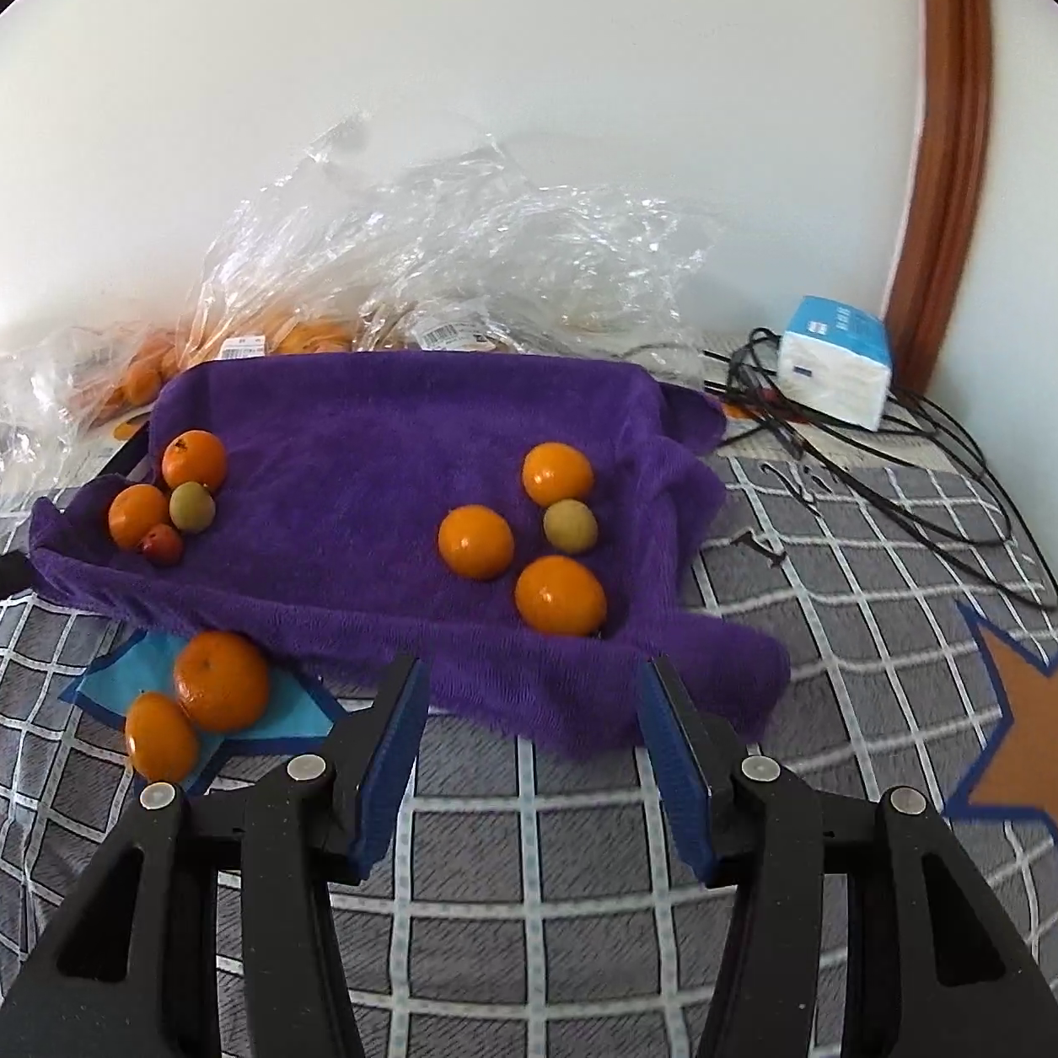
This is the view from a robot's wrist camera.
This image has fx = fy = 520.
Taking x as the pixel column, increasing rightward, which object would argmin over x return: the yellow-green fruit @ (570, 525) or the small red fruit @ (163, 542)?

the small red fruit

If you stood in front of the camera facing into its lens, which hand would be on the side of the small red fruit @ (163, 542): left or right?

right

